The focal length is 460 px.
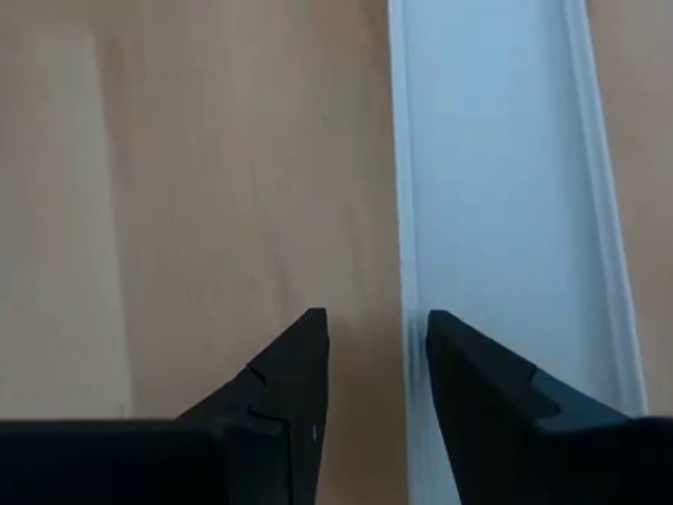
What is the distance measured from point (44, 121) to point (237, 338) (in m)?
0.095

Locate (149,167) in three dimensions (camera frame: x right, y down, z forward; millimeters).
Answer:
(-55, -25, 132)

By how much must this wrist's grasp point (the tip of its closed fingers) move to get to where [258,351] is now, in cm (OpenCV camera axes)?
(-2.8, 0.6, 0.6)

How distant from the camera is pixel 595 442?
0.155 ft

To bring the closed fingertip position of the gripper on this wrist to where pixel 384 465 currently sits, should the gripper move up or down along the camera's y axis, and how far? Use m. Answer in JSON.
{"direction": "down", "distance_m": 0.030}

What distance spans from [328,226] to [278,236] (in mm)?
14

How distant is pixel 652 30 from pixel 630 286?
0.071 meters

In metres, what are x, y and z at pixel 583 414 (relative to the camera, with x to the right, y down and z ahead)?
(0.033, 0.022, 0.061)

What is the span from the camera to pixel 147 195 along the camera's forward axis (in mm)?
129

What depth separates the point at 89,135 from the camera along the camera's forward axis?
0.449 feet

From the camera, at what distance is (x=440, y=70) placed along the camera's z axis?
127mm

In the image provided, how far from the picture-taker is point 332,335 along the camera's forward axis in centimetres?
11.3

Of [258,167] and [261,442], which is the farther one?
[258,167]

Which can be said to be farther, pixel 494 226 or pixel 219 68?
pixel 219 68

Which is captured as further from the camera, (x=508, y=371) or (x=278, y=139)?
(x=278, y=139)

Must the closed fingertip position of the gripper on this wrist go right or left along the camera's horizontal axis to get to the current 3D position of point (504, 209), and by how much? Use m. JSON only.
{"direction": "right", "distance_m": 0.034}

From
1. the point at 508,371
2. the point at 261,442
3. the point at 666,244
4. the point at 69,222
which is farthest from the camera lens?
the point at 69,222

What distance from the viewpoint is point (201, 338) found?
0.385 ft

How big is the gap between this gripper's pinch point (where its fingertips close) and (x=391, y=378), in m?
0.012

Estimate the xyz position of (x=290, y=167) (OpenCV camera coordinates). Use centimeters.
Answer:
(-1.3, -2.3, 12.6)

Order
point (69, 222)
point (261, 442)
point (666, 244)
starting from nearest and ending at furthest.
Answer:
point (261, 442) < point (666, 244) < point (69, 222)

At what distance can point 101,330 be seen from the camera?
0.121 m

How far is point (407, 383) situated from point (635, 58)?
10.5 cm

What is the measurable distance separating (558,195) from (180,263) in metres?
0.101

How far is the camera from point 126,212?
0.129 metres

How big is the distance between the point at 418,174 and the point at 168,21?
9.5 cm

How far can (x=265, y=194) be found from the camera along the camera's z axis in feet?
0.410
